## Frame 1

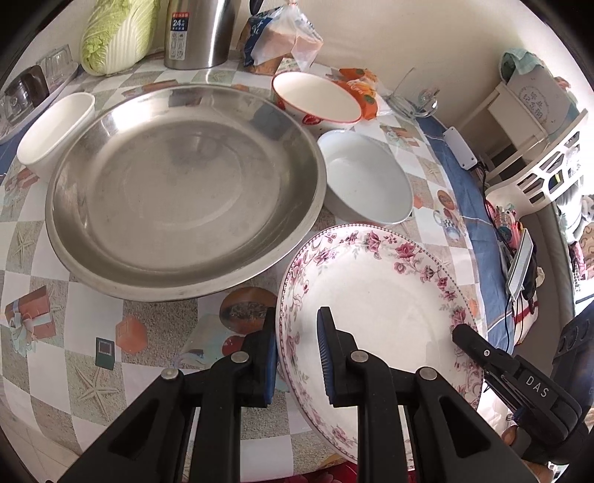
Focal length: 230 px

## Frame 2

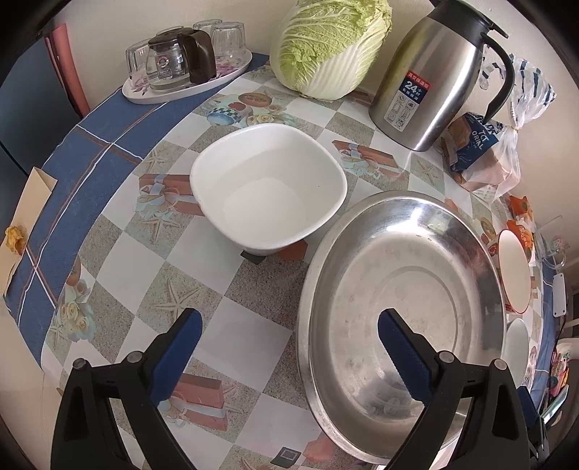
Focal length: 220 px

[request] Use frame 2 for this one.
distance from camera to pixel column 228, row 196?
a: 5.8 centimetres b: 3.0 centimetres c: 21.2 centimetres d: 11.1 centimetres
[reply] c
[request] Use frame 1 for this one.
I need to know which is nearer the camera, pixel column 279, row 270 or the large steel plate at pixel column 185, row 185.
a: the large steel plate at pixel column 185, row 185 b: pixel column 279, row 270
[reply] a
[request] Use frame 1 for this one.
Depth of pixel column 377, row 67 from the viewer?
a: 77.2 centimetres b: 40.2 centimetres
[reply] b
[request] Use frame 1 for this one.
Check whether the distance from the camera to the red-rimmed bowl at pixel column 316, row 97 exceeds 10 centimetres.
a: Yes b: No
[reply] a
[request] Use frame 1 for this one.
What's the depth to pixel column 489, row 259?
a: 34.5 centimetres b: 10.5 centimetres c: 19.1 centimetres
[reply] a
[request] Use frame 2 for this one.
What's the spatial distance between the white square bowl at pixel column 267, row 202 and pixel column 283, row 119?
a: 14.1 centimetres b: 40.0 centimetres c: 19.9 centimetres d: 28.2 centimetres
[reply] a
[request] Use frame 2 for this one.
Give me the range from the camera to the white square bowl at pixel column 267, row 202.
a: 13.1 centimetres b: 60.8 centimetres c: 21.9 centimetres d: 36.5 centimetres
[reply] c
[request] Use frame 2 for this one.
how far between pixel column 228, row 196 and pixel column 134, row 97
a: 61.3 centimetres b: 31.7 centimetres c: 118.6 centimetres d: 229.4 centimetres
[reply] b
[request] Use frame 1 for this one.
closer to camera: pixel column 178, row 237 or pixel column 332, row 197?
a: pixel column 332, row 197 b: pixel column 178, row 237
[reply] b
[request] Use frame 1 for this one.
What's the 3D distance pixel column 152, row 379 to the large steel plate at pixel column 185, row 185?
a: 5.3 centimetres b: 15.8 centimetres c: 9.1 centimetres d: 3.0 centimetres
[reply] b
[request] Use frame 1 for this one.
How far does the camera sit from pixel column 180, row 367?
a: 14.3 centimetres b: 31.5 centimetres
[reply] a
